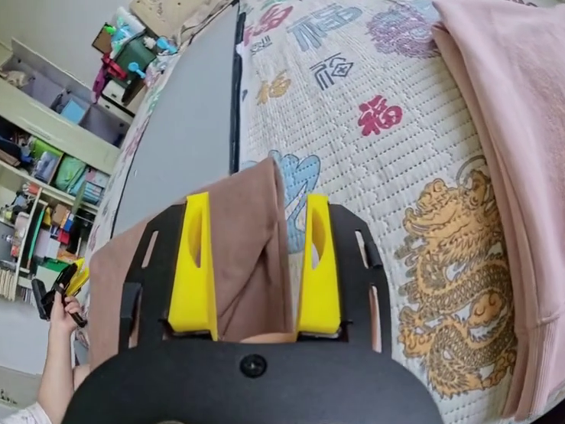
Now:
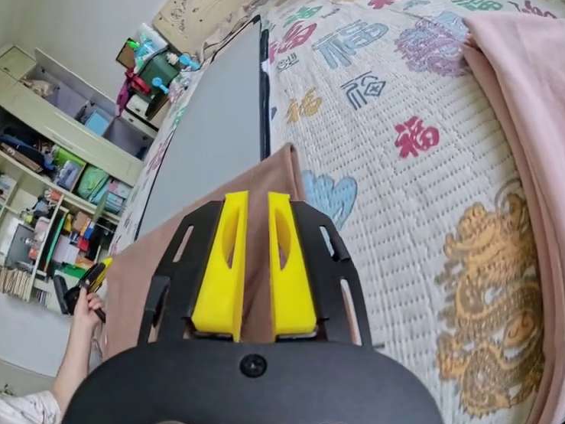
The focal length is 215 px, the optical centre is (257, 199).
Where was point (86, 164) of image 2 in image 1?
[63, 155]
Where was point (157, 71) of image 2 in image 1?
[134, 56]
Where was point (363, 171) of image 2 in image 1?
[326, 150]
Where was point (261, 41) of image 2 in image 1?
[237, 24]
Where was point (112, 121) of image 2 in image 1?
[88, 108]
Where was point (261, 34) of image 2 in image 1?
[238, 17]
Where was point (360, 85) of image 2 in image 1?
[328, 66]
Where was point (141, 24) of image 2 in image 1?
[119, 8]
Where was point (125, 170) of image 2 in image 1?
[102, 158]
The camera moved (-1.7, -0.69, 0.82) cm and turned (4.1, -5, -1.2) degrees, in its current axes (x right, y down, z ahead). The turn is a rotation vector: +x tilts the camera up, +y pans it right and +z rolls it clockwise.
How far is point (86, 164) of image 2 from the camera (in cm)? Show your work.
Same point in image 1: (63, 155)
Lens distortion: too large to triangulate
Depth by eye ≈ 213.9 cm
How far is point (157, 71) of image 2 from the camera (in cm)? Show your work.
Same point in image 1: (134, 56)
Lens distortion: too large to triangulate
Depth by eye ≈ 172.8 cm
